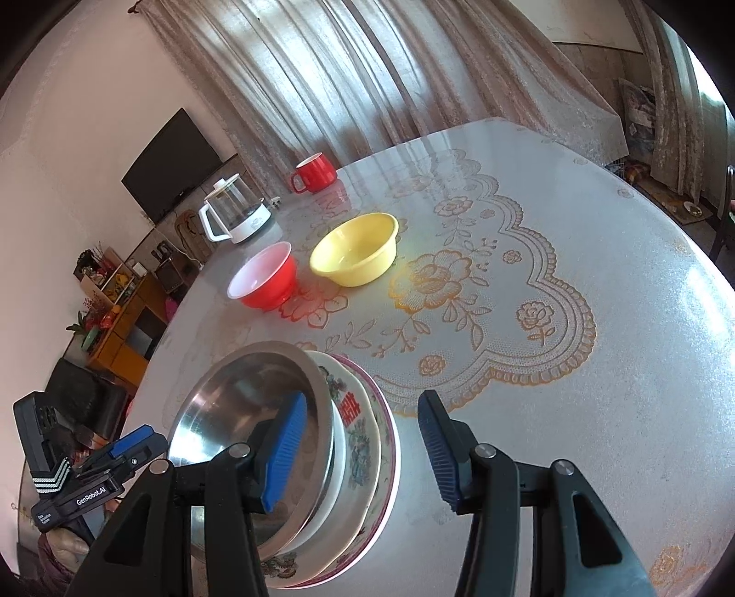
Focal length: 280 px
Q1. Width of the red bowl at pixel x=264, y=283 please.
A1. 3.6 in

Q2. Okay, the red mug versus the red bowl at pixel x=264, y=283: which one's closer to the camera?
A2. The red bowl

Q3. Which is more close to camera, the steel bowl at pixel x=243, y=390 or the yellow bowl at pixel x=343, y=256?
A3. The steel bowl

Q4. need distance the red mug at pixel x=317, y=172 to the red bowl at pixel x=264, y=283
A4. 17.5 in

